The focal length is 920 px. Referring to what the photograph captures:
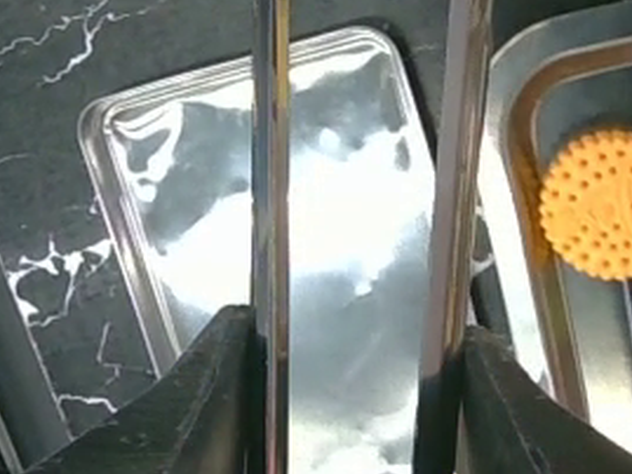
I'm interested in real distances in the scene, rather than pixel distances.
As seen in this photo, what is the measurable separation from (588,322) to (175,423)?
0.241 m

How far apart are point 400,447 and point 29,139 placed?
0.180 meters

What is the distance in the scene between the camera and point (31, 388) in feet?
1.246

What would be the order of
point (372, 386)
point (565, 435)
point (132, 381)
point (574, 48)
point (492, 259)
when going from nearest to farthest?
1. point (565, 435)
2. point (574, 48)
3. point (492, 259)
4. point (372, 386)
5. point (132, 381)

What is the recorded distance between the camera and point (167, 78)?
1.078 ft

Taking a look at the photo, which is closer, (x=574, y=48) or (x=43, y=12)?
(x=574, y=48)

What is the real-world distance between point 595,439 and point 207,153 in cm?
25.4

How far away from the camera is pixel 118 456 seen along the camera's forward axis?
0.091 meters

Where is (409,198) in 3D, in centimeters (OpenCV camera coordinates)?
(3.3, -1.3, 31.8)

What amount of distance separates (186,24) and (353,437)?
0.533 feet

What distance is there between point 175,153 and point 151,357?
0.263 ft

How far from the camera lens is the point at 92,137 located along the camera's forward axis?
339mm

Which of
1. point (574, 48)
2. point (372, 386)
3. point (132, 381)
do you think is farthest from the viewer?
point (132, 381)

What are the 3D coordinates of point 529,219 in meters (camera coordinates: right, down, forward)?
(0.072, -0.006, 0.306)

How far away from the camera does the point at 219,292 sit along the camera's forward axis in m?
0.345

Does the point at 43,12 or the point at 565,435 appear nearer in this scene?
the point at 565,435

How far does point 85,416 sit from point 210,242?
0.309 feet

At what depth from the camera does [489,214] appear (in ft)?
1.002

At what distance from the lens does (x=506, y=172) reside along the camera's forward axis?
0.300 metres

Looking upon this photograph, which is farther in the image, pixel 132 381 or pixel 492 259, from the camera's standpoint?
pixel 132 381

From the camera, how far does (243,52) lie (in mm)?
320

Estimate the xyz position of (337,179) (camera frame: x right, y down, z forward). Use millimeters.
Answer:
(8, -20, 322)

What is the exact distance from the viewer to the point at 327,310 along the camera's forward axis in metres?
0.336
